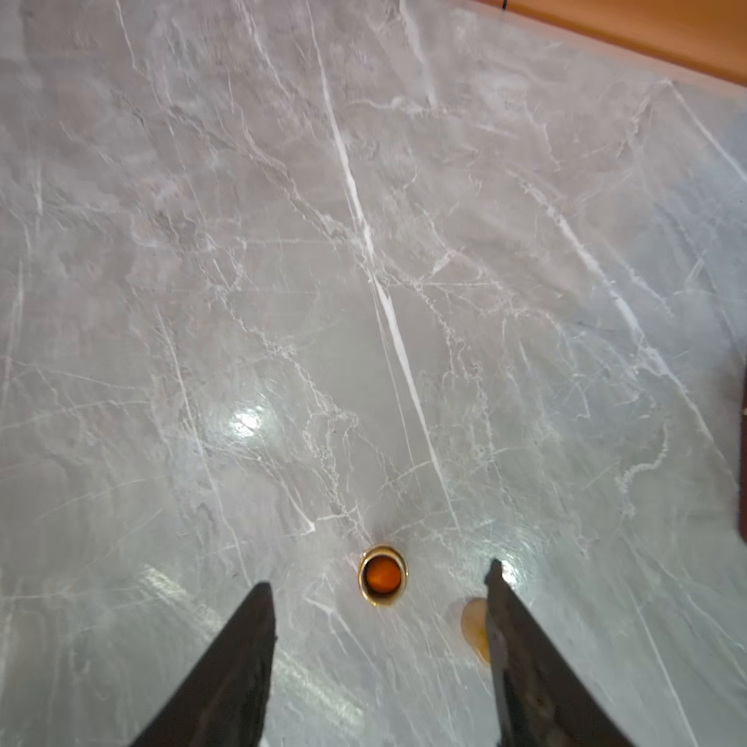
Operator: Could you tell me the width of the orange stick? (in m)
Robot: Approximately 0.017 m.
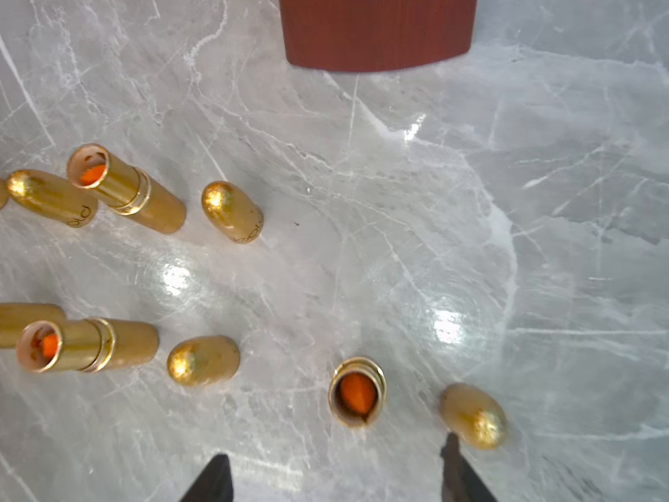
Operator: Could you tell me the width of the loose gold cap? (in m)
Robot: Approximately 0.018 m.
